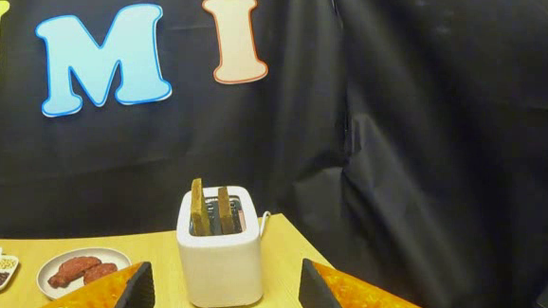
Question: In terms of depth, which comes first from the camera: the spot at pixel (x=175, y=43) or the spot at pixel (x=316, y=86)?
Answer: the spot at pixel (x=175, y=43)

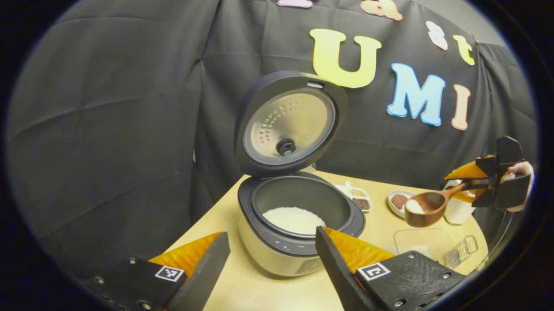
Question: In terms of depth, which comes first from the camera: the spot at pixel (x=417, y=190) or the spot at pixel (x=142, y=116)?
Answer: the spot at pixel (x=142, y=116)

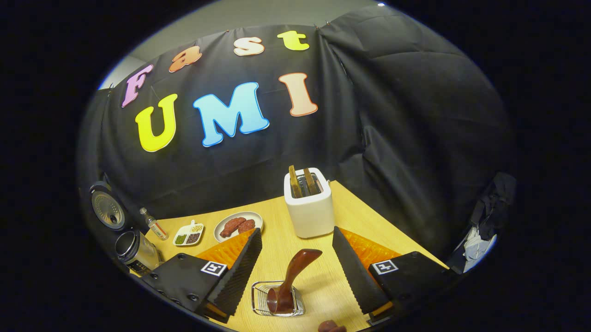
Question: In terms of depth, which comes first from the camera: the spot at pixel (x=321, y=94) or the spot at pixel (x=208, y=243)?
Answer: the spot at pixel (x=208, y=243)

